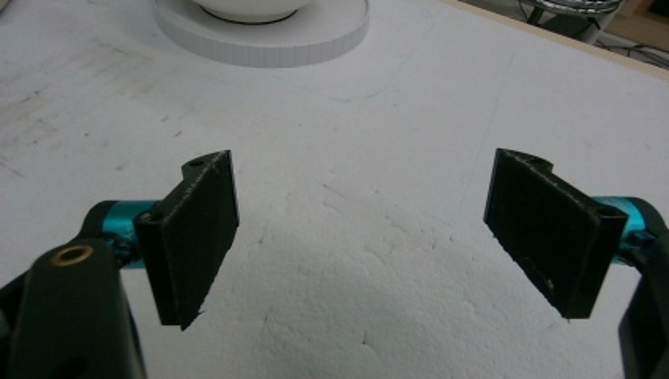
**What's the depth to pixel (366, 272)? [centimetres] Tell me briefly.**
Maybe 14.4 cm.

**From the camera's point of view, which is nearer: pixel (223, 292) or pixel (164, 253)? Tell me briefly.**
pixel (164, 253)

**Depth reading at pixel (357, 262)? [centimetres] Tell me briefly.**
Approximately 14.7 cm.

**What's the z-distance of pixel (354, 176) from the camera? [centimetres] Tell me briefly.**
It's 17.8 cm away.

**Who's farther from the camera here, pixel (598, 351) or pixel (373, 22)? Tell me briefly.**
Pixel (373, 22), I'd say.

**Give the 3D distance separating pixel (223, 292) and pixel (354, 176). [centimetres] Tell me briefly.**
Around 8.4 cm.

